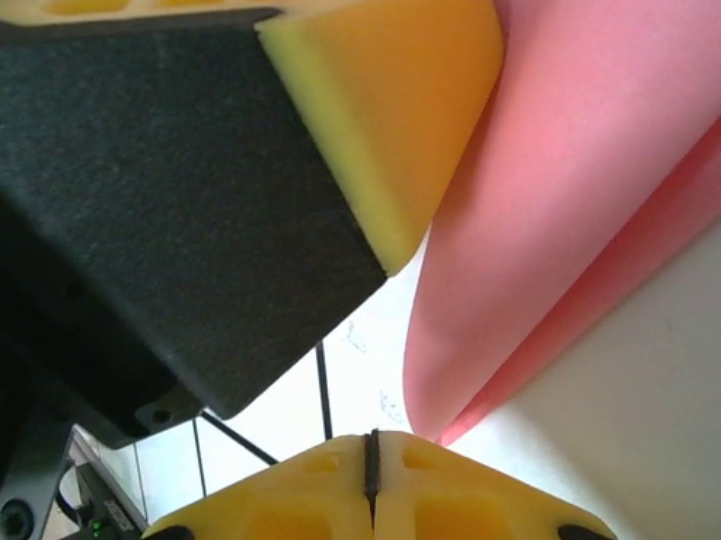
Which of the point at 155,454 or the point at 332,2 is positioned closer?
the point at 332,2

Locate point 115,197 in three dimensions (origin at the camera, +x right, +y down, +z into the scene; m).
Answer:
(-0.026, -0.008, 0.060)

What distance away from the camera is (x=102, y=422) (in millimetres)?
89

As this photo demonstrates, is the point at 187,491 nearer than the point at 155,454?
Yes

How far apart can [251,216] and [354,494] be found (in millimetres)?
36

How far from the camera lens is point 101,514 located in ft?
1.23

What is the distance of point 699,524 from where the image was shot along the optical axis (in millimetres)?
78

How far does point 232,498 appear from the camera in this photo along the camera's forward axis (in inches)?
2.76

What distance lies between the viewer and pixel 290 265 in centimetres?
7.0

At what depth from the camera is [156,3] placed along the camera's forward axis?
6.2cm

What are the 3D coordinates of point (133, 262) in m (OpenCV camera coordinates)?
(-0.026, -0.001, 0.065)

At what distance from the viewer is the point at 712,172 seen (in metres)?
0.07

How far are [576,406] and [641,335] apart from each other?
17 mm

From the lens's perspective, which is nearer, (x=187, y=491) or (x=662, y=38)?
(x=662, y=38)

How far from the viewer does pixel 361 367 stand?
5.29 inches

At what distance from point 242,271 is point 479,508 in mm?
41

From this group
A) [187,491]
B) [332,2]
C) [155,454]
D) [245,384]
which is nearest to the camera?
[332,2]

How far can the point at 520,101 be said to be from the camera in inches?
3.02

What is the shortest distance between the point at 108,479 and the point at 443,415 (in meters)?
0.36

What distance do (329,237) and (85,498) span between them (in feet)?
1.38

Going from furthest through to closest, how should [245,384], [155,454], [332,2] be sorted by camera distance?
[155,454]
[245,384]
[332,2]

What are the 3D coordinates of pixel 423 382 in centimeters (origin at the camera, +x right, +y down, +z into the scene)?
(1.2, 2.1, 10.8)
